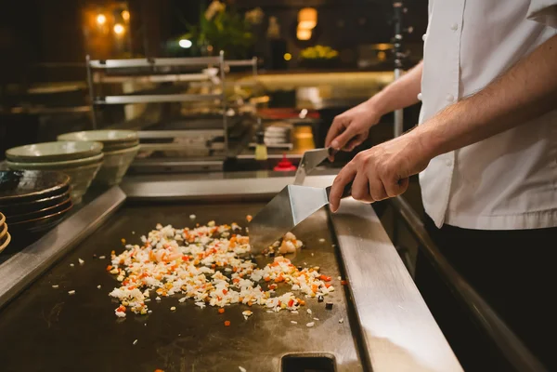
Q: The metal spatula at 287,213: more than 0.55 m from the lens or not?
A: yes
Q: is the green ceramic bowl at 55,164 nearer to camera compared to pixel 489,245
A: no
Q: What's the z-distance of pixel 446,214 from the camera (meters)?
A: 1.231 m
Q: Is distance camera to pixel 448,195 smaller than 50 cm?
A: no
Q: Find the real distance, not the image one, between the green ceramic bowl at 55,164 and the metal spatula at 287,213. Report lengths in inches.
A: 18.1 in
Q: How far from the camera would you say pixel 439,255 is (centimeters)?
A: 125.9 cm
